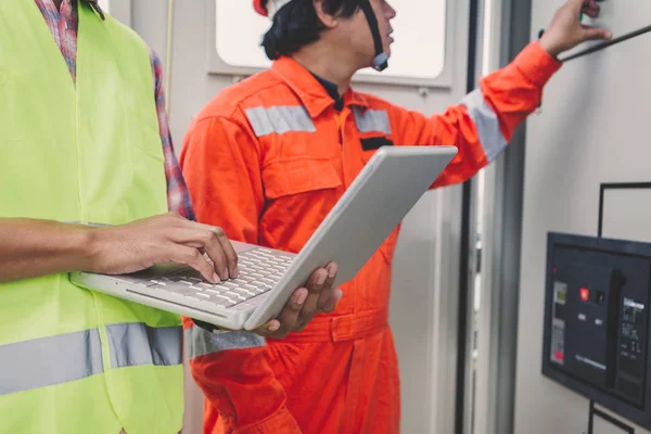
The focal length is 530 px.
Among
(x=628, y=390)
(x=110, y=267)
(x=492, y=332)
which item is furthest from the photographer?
(x=492, y=332)

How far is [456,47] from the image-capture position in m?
1.83

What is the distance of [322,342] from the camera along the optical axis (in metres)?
1.33

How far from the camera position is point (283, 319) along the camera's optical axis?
3.14 ft

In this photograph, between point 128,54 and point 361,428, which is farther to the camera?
point 361,428

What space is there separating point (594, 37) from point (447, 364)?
1141 mm

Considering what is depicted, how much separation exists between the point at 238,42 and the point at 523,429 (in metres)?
1.47

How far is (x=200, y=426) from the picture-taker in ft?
5.39

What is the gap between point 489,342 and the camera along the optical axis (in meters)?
1.72

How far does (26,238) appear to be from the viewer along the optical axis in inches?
24.2

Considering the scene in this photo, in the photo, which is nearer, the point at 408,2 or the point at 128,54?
the point at 128,54

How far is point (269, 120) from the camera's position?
1348mm

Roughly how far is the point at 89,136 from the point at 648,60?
3.66ft

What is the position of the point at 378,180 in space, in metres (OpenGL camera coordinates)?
(0.07, 0.05, -0.72)

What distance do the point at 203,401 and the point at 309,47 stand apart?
111cm

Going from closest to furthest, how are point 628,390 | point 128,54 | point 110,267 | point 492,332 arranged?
point 110,267 → point 128,54 → point 628,390 → point 492,332

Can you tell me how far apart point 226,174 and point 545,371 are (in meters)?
1.01

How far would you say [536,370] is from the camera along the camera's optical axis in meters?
1.52

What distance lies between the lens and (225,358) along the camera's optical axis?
1.18 m

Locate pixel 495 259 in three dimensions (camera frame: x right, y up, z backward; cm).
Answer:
(55, -14, -172)

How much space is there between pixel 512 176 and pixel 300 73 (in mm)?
768

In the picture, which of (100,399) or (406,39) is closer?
(100,399)

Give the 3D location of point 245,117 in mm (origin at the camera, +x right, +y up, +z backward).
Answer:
(-198, 247, -1321)
